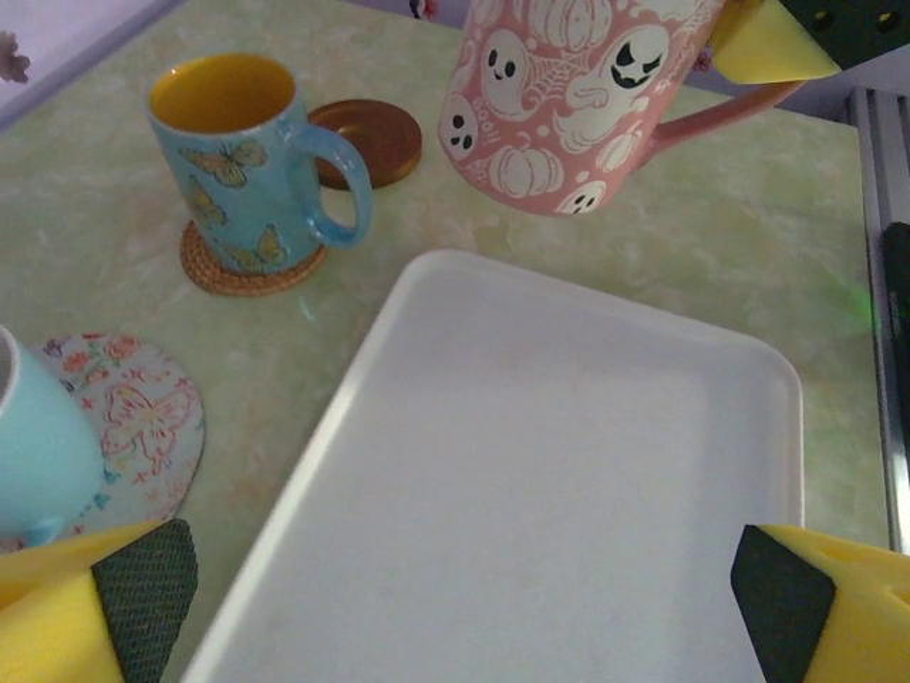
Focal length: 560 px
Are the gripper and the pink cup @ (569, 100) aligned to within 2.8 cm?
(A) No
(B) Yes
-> A
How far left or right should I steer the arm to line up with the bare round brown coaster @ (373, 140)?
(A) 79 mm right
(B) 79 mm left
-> B
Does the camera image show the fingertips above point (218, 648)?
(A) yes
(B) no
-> A
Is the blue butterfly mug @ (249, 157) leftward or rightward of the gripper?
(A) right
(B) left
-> B
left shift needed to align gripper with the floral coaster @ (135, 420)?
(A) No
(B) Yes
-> B
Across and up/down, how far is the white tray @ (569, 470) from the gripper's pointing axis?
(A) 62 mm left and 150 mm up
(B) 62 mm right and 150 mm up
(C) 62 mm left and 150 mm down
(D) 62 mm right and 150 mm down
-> D
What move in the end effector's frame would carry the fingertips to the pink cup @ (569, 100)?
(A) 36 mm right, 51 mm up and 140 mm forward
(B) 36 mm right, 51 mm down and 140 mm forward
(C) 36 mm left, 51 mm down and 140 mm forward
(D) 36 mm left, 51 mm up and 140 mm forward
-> A
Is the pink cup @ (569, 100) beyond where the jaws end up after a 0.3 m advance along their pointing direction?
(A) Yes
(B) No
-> B
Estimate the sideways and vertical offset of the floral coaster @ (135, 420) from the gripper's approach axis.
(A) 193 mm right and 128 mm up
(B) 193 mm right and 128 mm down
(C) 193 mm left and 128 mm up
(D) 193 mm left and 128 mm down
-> D
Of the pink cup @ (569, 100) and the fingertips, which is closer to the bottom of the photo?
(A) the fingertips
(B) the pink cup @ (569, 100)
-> A
